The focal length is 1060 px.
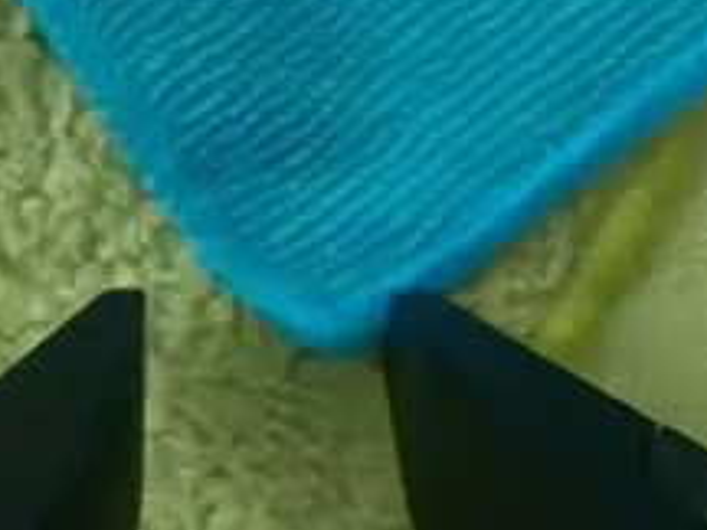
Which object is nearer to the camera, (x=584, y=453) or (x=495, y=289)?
(x=584, y=453)

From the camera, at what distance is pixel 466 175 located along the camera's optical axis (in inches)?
4.28

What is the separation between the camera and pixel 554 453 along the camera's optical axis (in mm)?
75

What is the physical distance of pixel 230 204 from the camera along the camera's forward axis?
0.108m

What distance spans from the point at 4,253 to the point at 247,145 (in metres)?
0.028

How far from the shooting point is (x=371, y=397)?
0.370ft

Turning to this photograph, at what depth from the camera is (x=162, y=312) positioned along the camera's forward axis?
0.362 ft

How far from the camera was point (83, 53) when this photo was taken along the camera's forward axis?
105 millimetres

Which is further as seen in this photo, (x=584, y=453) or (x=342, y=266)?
(x=342, y=266)

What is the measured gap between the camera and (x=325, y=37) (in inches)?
4.23

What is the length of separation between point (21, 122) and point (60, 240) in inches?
0.52

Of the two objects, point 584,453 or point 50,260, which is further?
point 50,260

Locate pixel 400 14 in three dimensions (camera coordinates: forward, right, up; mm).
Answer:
(108, 5, 26)

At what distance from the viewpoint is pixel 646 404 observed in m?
0.113

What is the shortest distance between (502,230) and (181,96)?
3.5cm

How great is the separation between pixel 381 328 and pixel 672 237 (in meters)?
0.031

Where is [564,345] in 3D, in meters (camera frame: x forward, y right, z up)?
(0.113, 0.021, -0.008)

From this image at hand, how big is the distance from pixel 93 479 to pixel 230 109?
0.047 m

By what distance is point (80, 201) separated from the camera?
108 mm

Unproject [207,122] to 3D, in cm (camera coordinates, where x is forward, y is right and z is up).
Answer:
(10.6, -1.5, 1.5)

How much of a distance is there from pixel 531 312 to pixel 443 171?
0.017m
